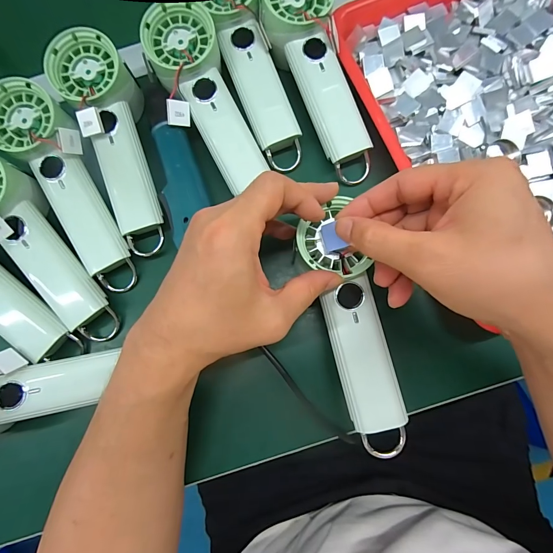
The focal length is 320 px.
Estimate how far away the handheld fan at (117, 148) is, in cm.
29.5
